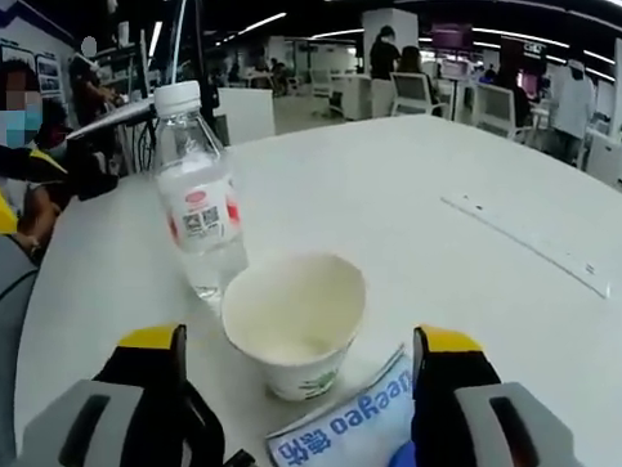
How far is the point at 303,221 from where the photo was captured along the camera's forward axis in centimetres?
32.8

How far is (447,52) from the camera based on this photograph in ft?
8.289

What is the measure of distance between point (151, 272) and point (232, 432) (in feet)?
0.626

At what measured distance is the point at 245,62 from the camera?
4.724m

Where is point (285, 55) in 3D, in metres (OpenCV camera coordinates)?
(-0.507, -3.739, 4.832)

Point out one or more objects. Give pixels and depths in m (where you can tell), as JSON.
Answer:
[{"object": "thin strip", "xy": [523, 239], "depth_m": 0.272}, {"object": "printed packet", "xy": [340, 448]}, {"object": "water bottle", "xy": [200, 215]}, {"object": "dark cable", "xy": [210, 454]}, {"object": "paper cup", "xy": [294, 318]}]

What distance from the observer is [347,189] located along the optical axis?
395 mm

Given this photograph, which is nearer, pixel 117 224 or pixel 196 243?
pixel 196 243

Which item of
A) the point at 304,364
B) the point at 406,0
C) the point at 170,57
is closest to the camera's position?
the point at 304,364

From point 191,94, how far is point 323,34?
6152 mm

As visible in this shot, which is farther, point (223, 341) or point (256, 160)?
point (256, 160)

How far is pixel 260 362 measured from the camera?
0.328ft

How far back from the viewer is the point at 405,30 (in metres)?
4.205

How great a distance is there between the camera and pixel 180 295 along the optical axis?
228 millimetres

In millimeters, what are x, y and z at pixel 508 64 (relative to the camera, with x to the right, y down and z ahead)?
(2050, -1632, 1802)

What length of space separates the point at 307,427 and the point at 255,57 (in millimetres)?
6071

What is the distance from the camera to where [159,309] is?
0.212 m

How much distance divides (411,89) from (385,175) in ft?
8.111
